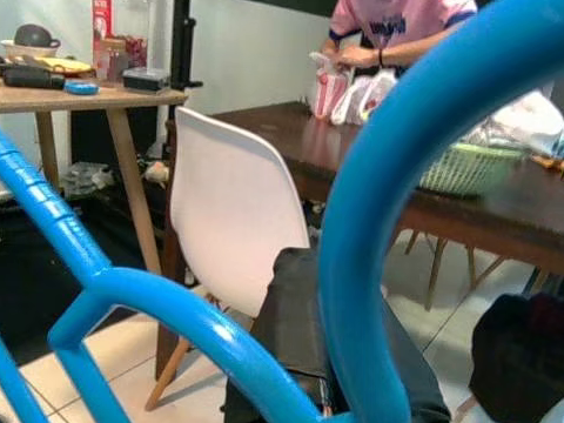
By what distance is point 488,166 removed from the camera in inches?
30.11

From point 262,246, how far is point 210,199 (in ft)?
0.438

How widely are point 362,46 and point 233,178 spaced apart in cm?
99.4

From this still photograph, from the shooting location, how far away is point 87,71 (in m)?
1.257

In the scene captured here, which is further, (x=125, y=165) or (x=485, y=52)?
(x=125, y=165)

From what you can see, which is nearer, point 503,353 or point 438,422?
point 438,422

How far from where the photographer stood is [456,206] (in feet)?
2.544

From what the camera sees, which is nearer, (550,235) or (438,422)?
(438,422)

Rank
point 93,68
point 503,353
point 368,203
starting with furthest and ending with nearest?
point 93,68 > point 503,353 > point 368,203

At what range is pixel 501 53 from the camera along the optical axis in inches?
2.31

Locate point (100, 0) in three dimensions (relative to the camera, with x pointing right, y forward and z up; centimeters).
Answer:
(-48.3, 124.8, 56.1)

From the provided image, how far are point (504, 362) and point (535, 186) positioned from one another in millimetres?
355

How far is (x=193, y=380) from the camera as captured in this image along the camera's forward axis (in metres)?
1.270

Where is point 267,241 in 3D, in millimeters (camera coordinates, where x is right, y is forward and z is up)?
(-25, 791, -49)

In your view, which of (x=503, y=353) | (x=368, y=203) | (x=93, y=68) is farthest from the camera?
(x=93, y=68)

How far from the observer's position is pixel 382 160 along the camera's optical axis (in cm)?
5.9

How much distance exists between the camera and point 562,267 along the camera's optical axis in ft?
2.463

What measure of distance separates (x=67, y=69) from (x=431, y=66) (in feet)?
4.439

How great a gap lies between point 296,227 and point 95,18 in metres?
0.910

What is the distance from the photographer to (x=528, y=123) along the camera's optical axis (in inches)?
29.00

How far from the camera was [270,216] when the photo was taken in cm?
77.0

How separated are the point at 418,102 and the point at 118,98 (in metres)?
1.126

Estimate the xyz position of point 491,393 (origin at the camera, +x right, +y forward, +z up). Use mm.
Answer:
(419, 960, -363)
